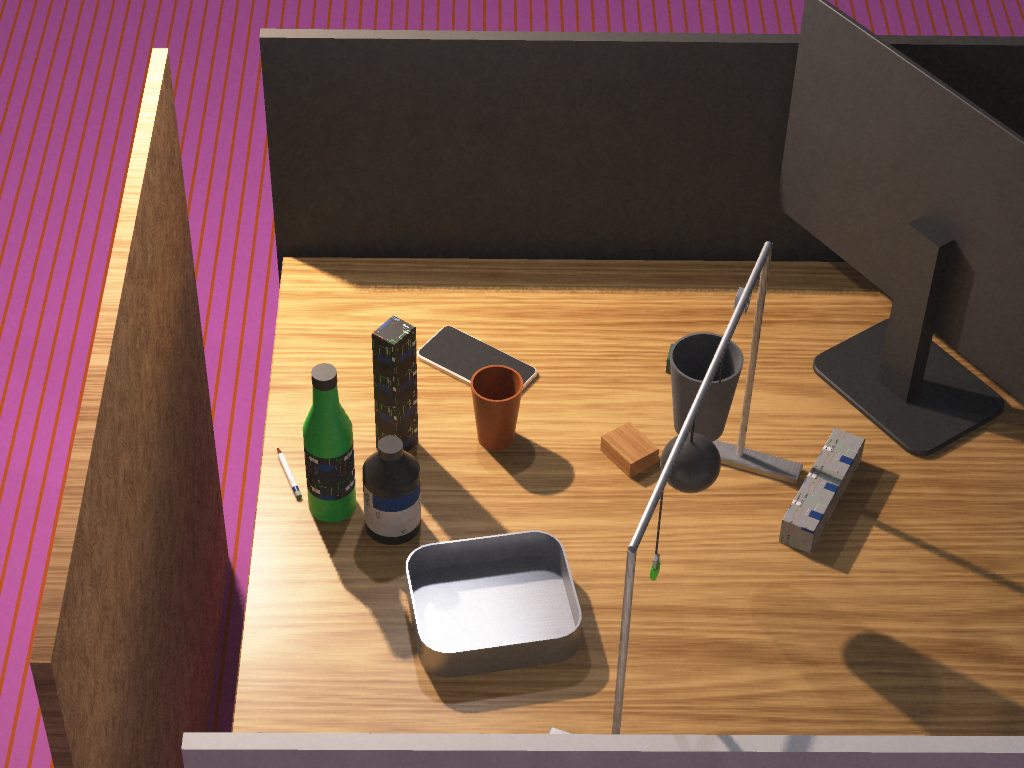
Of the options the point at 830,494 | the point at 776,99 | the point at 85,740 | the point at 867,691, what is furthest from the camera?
the point at 776,99

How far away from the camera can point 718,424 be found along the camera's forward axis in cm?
238.8

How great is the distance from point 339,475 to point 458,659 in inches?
11.32

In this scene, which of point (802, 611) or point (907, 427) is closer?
point (802, 611)

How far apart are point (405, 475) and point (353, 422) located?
237 millimetres

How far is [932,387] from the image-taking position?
2744 mm

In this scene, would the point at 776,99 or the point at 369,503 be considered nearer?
the point at 369,503

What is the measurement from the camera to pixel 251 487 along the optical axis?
137.81 inches

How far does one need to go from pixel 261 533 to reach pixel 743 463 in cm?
61.6

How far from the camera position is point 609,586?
2501mm

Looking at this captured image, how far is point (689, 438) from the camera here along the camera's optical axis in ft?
7.369

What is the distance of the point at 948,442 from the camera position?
2675 millimetres

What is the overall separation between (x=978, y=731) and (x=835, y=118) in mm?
798

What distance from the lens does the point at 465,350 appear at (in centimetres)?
278.2

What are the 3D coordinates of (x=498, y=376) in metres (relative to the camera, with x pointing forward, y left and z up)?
(2.639, 0.017, 0.010)

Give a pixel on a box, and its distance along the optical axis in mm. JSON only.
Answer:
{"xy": [395, 381], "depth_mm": 2544}

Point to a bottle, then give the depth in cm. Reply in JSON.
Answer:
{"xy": [329, 450], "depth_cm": 247.7}

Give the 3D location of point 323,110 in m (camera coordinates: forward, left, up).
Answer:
(2.762, 0.252, 0.366)

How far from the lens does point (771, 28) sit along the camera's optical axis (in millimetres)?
4496
